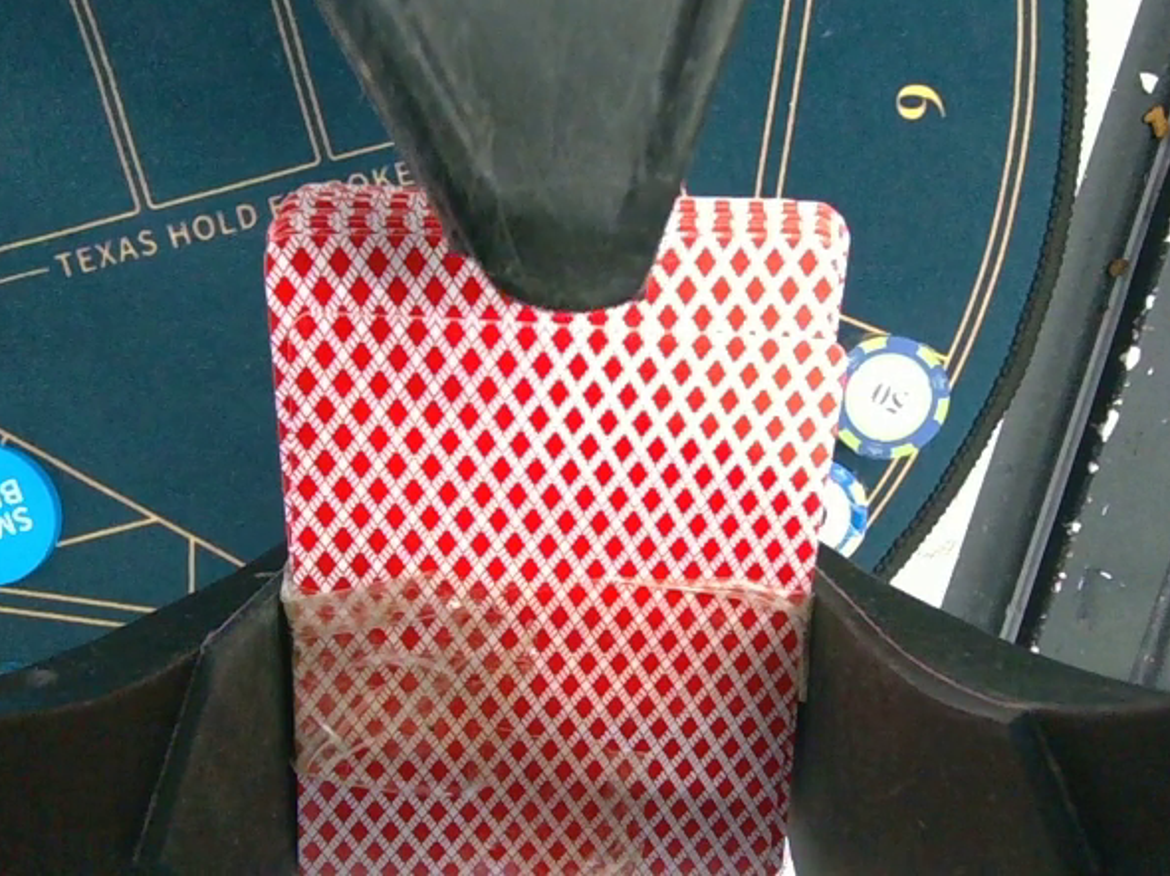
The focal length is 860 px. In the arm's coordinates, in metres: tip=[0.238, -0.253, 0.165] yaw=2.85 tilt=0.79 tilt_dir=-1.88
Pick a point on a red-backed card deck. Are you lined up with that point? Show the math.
Red-backed card deck: at (383, 440)
Going straight down, the gripper lands at: (560, 516)
Gap right in the picture ≈ -0.020 m
Gap up in the picture ≈ 0.019 m
Picture right, in the arm's axes = (cos(yaw), sin(yaw)) = (cos(2.85), sin(2.85)) = (-0.958, 0.287)
Picture up, in the arm's axes = (-sin(yaw), cos(yaw)) = (-0.287, -0.958)
Move = gap right · picture right + gap up · picture up = -0.020 · (-0.958, 0.287) + 0.019 · (-0.287, -0.958) = (0.014, -0.024) m
New position = tip + move = (0.238, -0.253) + (0.014, -0.024) = (0.252, -0.277) m
Length of the move = √(0.014² + (-0.024)²) = 0.028 m
Lined up (within 0.02 m)? 0.028 ≥ 0.02, so no
